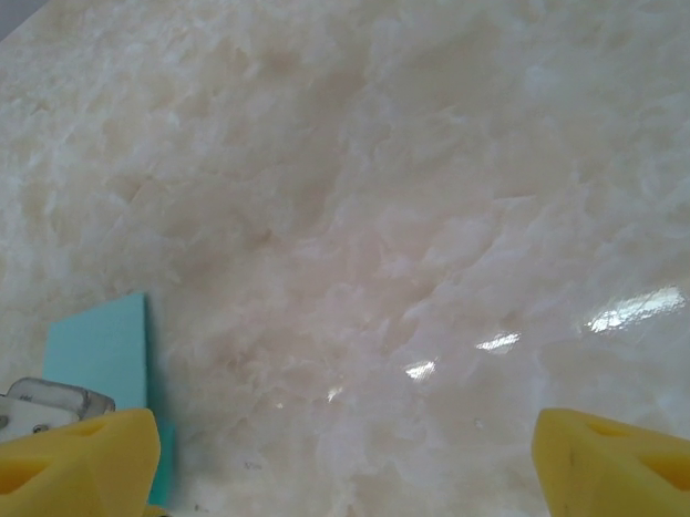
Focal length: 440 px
The spot at (595,45) has a depth from the camera of 23.8 cm.
By my estimate, the spot at (189,106) is 34.2 cm from the camera.
The spot at (145,17) lies at roughly 37.5 cm from the camera.
The spot at (269,277) is at a depth of 29.4 cm.
Along the camera's viewing axis, the spot at (235,114) is 32.3 cm out.
The spot at (48,167) sits 39.7 cm from the camera.
A straight line from the spot at (148,288) to the spot at (145,17) would be 23.7 cm long.
